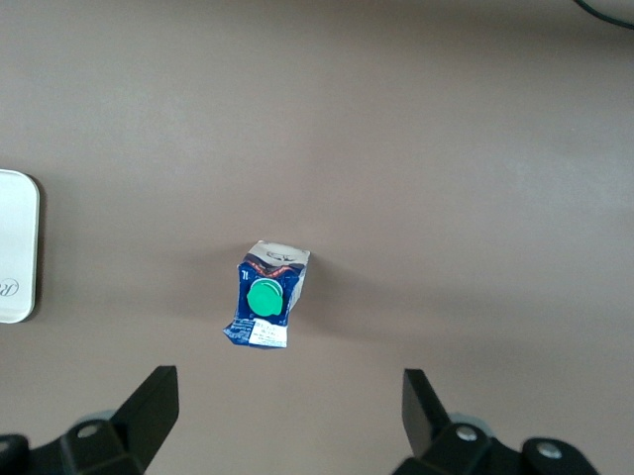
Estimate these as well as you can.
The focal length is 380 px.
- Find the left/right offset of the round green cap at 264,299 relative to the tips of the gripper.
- Centering the tool tip on the round green cap at 264,299 calls for a sideways translation of 3.6 centimeters to the left.
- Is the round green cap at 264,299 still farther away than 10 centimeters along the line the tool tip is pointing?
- Yes.
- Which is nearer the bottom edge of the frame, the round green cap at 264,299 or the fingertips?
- The fingertips are nearer the bottom of the frame than the round green cap at 264,299.
